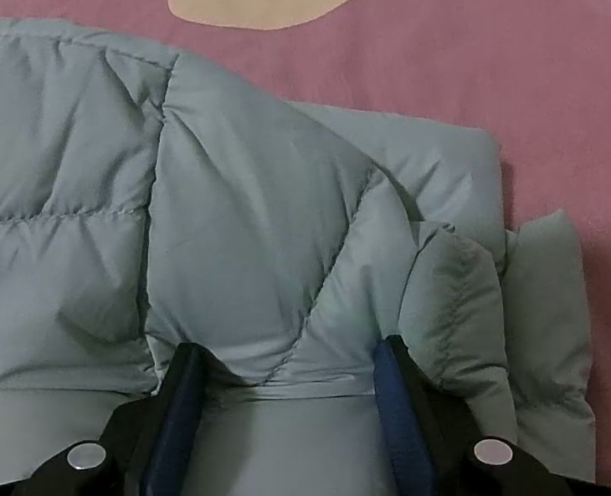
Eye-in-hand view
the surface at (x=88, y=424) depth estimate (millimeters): 105
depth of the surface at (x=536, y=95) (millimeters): 168
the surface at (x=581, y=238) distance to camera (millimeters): 130
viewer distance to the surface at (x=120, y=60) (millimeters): 114
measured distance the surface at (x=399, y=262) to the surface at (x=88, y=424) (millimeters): 79
